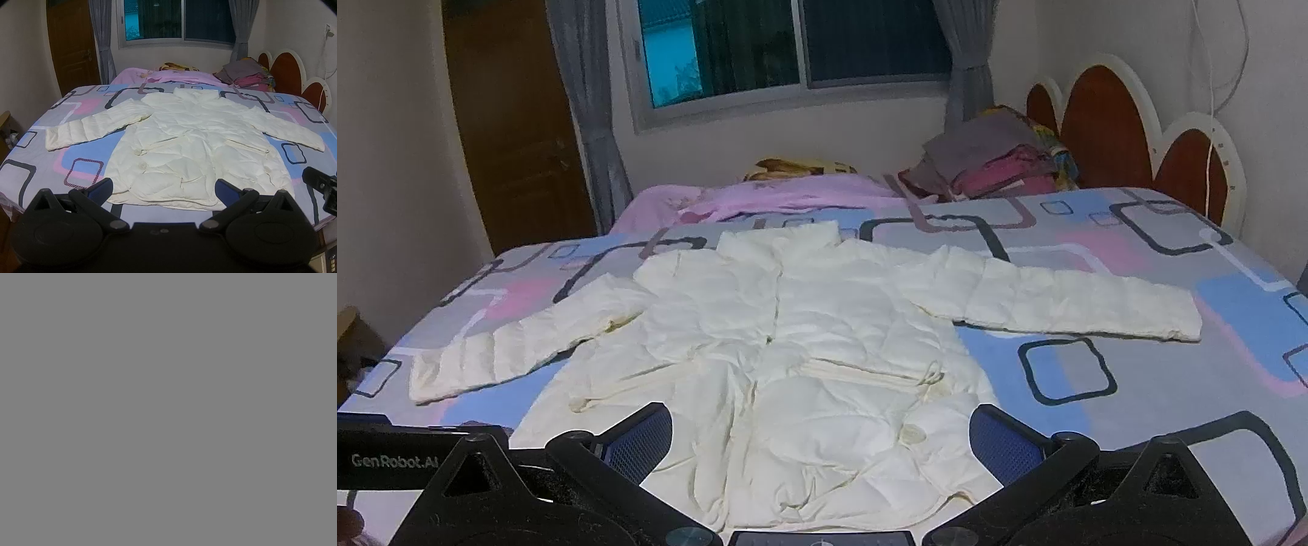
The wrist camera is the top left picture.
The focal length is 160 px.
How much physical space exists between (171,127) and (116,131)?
19.6 centimetres

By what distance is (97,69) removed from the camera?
1.955m

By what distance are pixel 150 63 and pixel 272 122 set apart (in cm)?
185.8

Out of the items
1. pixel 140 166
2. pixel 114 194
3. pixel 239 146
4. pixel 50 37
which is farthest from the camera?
pixel 50 37

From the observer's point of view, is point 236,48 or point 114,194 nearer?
point 114,194

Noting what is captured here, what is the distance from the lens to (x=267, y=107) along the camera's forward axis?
70.0cm

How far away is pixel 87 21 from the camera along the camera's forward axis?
1468 millimetres

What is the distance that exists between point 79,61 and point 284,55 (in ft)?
8.933

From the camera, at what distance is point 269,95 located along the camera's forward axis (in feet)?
2.688

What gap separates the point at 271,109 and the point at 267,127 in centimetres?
24.3

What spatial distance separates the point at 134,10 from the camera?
152.5cm

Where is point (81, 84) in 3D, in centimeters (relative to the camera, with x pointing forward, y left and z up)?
(208.6, 132.9, 91.9)

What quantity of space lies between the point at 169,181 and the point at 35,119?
2459 millimetres

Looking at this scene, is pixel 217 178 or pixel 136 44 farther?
pixel 136 44

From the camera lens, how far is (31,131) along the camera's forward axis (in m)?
0.538

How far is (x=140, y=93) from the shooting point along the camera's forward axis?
0.789 metres

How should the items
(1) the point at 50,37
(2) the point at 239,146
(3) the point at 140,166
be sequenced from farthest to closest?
(1) the point at 50,37 > (2) the point at 239,146 > (3) the point at 140,166

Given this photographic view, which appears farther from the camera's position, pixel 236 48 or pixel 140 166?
pixel 236 48

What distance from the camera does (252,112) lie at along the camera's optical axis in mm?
590

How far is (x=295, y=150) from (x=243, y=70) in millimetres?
1451

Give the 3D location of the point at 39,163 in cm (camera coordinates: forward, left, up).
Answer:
(40.6, 43.0, -7.3)

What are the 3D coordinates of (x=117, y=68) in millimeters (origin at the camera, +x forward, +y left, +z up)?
(2004, 686, 1060)

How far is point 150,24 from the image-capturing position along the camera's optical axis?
5.489 feet
